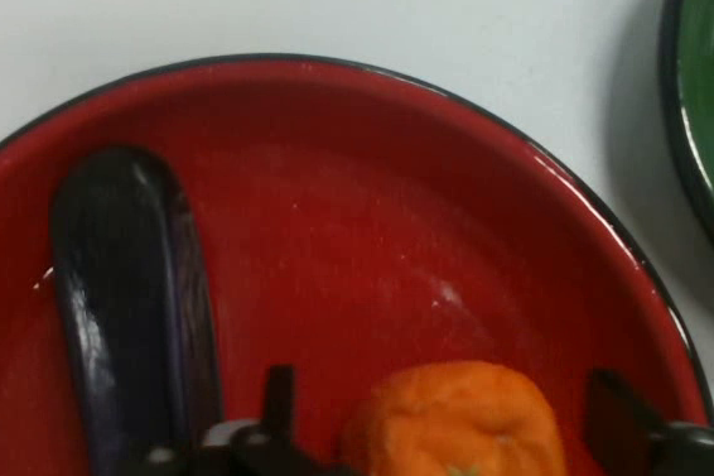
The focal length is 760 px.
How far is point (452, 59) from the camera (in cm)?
26.3
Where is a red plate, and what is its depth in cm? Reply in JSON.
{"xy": [411, 207], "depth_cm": 24.1}
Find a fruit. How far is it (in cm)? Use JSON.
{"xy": [462, 440], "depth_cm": 20.4}
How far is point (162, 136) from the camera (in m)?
0.237
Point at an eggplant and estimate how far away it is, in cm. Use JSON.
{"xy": [135, 321], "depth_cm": 22.0}
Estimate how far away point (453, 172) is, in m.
0.231
